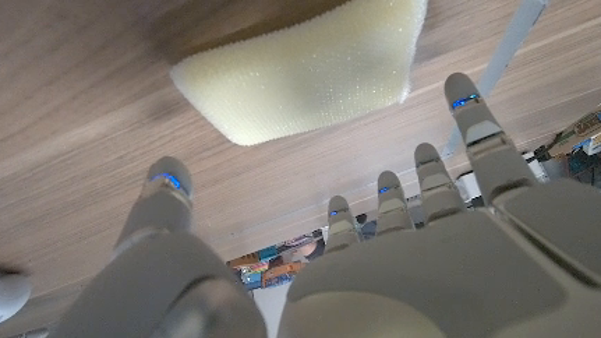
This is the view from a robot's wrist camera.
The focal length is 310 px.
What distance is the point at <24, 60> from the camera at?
11.2 centimetres
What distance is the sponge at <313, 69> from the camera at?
13.4 centimetres
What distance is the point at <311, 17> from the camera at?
12.9 centimetres
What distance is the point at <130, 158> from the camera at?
19.6 centimetres
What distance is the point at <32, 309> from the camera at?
59.9 centimetres
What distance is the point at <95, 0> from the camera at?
9.9 centimetres
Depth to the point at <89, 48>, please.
11.4 centimetres
